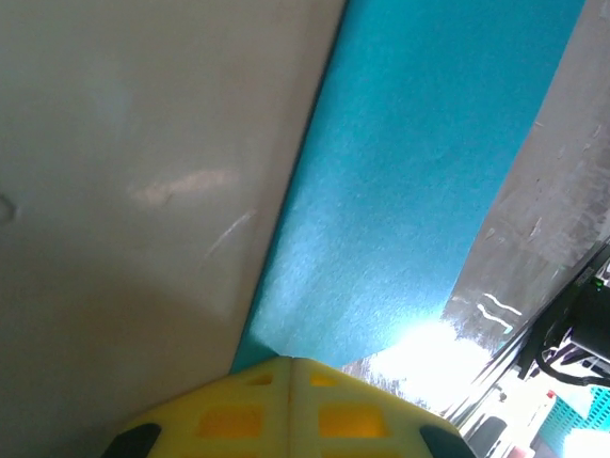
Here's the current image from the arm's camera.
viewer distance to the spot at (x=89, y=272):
2.0in.
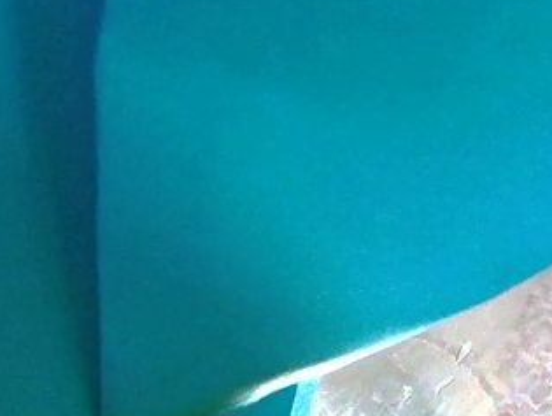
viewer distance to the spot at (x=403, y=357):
5.8in.
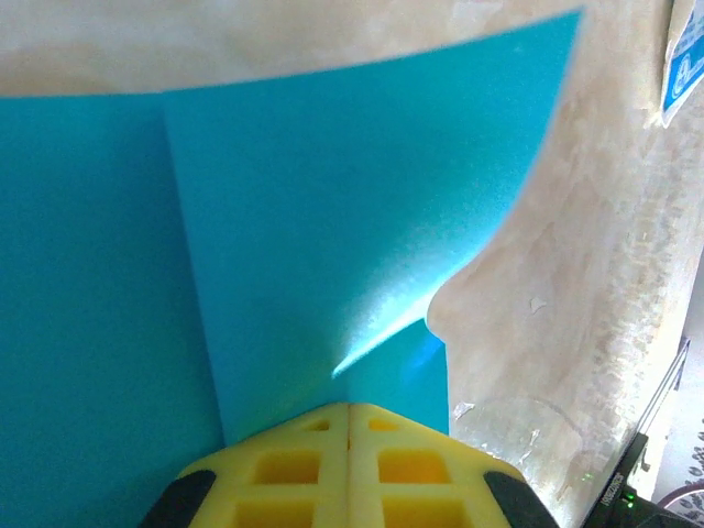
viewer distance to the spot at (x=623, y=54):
6.7in.
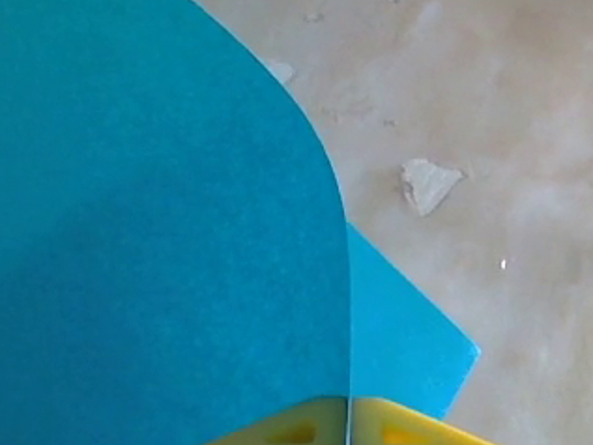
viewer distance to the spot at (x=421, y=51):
6.8in.
